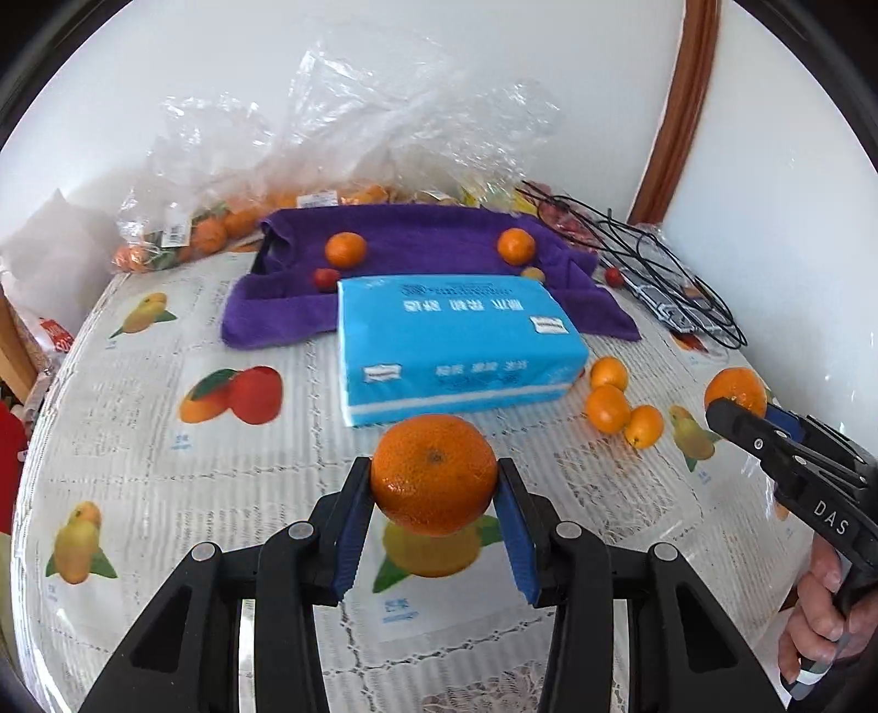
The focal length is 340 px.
**Question:** If I'm setting the orange at pixel 434,466 down, will it need more room than the blue tissue pack?
**Answer:** no

**Question:** Does the blue tissue pack need a bigger clear spot on the shelf than the fruit at pixel 345,248 before the robot sets it down?
**Answer:** yes

**Question:** If you ran a tape measure from the lens to each object, which of the blue tissue pack or the orange at pixel 434,466 would give the smaller reading?
**Answer:** the orange

**Question:** With a depth crop keeping only points farther than some threshold, which of the blue tissue pack or the orange at pixel 434,466 could be kept while the other is removed?
**Answer:** the blue tissue pack

